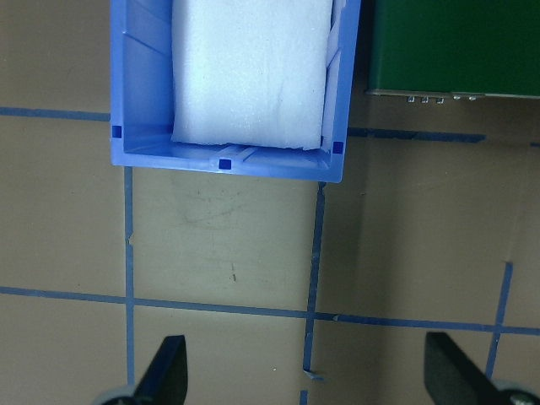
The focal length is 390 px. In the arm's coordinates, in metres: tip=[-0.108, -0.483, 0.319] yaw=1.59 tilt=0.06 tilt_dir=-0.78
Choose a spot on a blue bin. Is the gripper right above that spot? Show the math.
Blue bin: at (141, 58)
Spot straight below the gripper: (296, 208)
Error right in the picture ~ -0.140 m
Error up in the picture ~ 0.160 m
Picture right, in the arm's axes = (cos(yaw), sin(yaw)) = (cos(1.59), sin(1.59)) = (-0.019, 1.000)
Picture up, in the arm's axes = (-sin(yaw), cos(yaw)) = (-1.000, -0.019)
Move = error right * picture right + error up * picture up = -0.140 * (-0.019, 1.000) + 0.160 * (-1.000, -0.019) = (-0.157, -0.143) m
Target = tip + move = (-0.108, -0.483) + (-0.157, -0.143) = (-0.265, -0.626) m
Distance to move = sqrt((-0.157)**2 + (-0.143)**2) = 0.212 m
Lined up (within 0.02 m)? 0.212 >= 0.02, so no
